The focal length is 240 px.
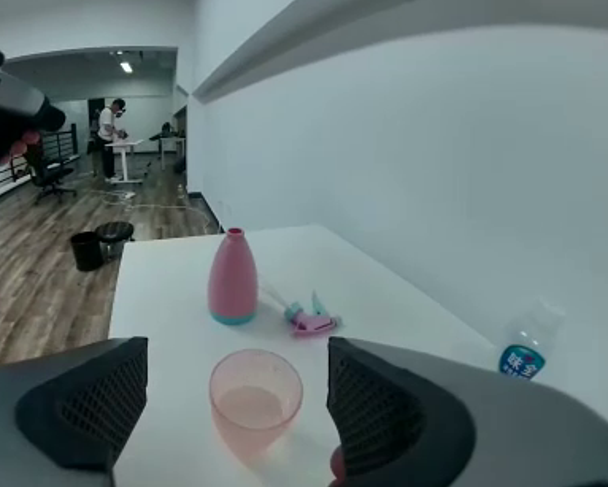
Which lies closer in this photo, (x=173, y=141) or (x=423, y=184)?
(x=423, y=184)

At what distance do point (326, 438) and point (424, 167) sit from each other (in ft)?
1.765

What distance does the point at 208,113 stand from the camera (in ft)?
8.273

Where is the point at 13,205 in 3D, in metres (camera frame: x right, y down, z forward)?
(-4.096, -0.473, 1.841)

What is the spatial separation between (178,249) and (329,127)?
63.0 centimetres

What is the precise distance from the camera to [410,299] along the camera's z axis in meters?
0.511

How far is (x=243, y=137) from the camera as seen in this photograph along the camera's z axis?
153.7 cm

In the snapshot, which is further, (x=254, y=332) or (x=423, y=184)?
(x=423, y=184)

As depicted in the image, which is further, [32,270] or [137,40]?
[137,40]

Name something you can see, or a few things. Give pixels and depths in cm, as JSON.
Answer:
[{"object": "container", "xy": [232, 276], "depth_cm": 33.4}, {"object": "cup", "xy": [256, 400], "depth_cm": 22.9}]

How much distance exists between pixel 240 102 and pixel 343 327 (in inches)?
66.07

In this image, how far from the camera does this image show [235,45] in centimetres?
101.1

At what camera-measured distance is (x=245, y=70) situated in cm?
136.0

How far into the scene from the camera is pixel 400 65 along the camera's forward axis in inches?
20.43

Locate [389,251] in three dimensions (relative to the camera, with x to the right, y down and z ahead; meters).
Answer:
(0.225, 0.022, 0.650)

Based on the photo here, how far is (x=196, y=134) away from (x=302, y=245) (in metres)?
3.054

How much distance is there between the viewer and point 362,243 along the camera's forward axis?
2.406 ft

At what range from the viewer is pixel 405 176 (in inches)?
22.87
